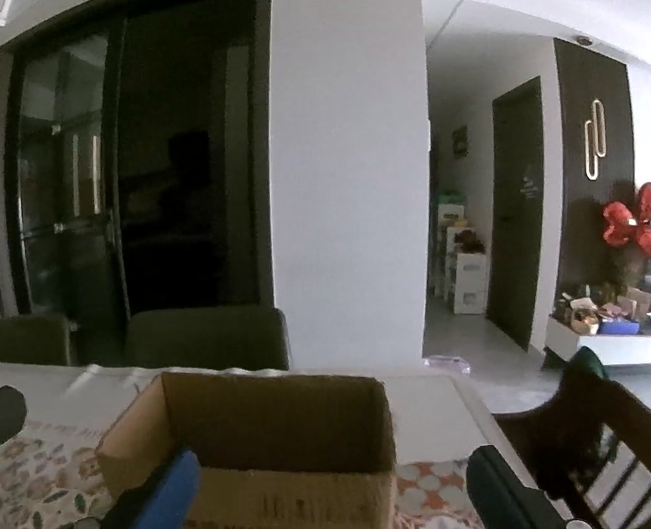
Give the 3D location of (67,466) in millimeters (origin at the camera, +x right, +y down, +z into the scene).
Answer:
(-370, 262, 396)

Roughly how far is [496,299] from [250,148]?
2.613m

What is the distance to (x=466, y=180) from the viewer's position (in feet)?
12.855

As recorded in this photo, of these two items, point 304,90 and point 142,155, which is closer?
point 304,90

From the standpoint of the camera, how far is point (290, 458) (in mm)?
371

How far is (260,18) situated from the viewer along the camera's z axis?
51.25 inches

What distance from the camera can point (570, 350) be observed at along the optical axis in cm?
191.5

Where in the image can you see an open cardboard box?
[258,472]

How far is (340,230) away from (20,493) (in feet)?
4.198

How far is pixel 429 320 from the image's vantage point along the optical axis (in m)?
3.307

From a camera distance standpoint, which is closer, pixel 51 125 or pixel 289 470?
pixel 289 470

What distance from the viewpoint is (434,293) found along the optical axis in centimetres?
390.8

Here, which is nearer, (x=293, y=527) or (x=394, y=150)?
(x=293, y=527)

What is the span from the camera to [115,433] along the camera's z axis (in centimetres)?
26.1

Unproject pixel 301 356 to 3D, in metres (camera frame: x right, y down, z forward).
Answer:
(-0.099, 0.371, 1.527)

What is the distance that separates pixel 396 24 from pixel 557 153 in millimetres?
1510

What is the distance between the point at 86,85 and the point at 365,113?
1324mm

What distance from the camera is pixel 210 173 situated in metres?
1.595
